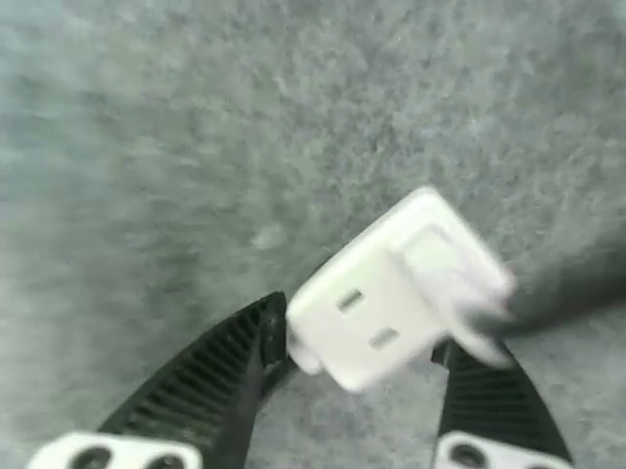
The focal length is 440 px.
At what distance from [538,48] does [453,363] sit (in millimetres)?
70

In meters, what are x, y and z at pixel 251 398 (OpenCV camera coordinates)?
(-0.013, 0.039, 0.102)

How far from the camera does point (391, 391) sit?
0.438 ft

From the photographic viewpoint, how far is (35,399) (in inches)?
5.63

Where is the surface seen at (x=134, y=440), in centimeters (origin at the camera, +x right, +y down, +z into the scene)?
(-3.0, 3.6, 7.6)

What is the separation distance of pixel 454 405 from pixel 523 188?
0.054m

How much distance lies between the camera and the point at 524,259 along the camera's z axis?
114 millimetres

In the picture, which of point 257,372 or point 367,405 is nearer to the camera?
point 257,372

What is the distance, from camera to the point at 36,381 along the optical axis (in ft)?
0.460

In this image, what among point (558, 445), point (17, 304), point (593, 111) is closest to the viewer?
point (558, 445)

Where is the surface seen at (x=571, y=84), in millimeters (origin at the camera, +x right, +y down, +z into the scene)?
(57, -31, 97)

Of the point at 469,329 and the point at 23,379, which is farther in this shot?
the point at 23,379

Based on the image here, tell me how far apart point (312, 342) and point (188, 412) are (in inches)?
1.42

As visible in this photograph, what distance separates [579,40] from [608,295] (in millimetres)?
66

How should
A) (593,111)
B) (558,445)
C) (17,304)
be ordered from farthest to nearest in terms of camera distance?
(17,304)
(593,111)
(558,445)

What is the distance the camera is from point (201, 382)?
0.304 feet

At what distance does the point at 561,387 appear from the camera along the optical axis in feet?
0.423

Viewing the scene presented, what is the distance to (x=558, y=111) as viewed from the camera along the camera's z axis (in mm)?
99

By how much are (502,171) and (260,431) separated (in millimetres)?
107

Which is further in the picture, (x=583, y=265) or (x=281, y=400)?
(x=281, y=400)

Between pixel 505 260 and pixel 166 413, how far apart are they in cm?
8.7

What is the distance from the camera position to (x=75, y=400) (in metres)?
0.143

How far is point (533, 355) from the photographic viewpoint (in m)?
0.125
